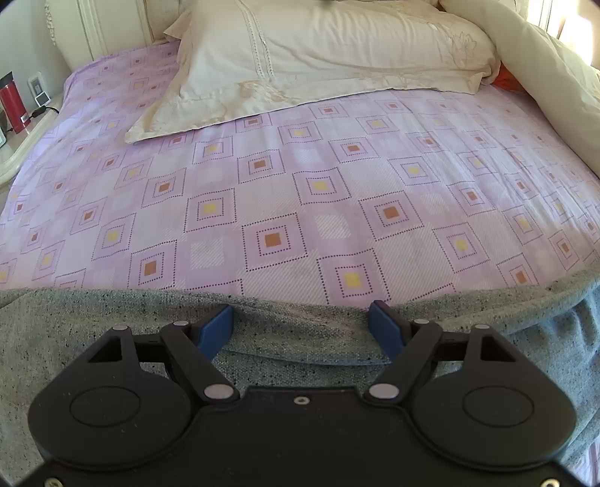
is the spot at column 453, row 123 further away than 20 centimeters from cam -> yes
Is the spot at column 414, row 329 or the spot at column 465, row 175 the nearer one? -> the spot at column 414, row 329
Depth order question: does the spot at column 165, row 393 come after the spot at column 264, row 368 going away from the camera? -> no
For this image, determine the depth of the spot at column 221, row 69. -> 27.2 centimeters
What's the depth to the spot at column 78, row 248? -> 16.6 centimeters
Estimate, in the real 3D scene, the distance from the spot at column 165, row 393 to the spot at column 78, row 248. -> 18.3 centimeters
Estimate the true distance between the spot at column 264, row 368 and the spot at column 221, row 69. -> 31.3 centimeters
